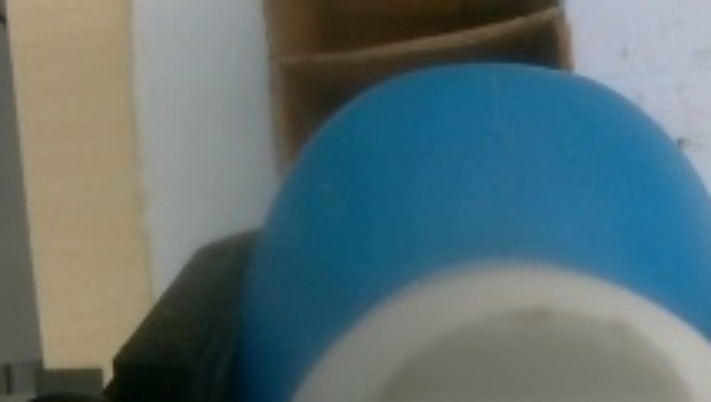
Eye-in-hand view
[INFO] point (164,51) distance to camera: 17.1 inches
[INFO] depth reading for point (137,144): 17.6 inches
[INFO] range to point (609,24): 15.4 inches
